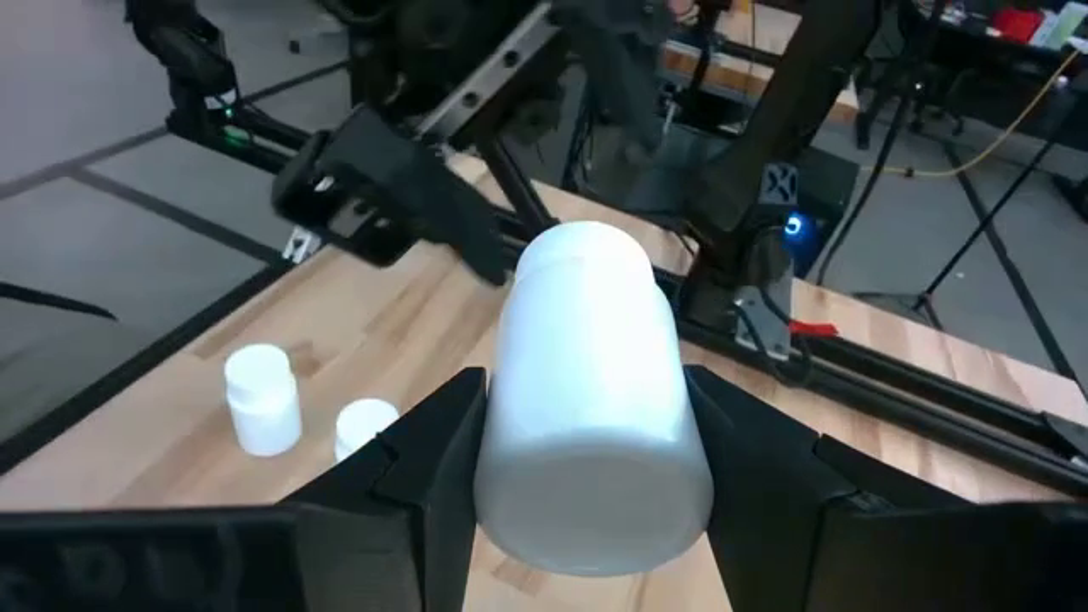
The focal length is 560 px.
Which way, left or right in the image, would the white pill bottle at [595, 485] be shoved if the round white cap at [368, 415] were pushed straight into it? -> right
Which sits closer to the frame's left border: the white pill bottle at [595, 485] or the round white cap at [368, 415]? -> the round white cap
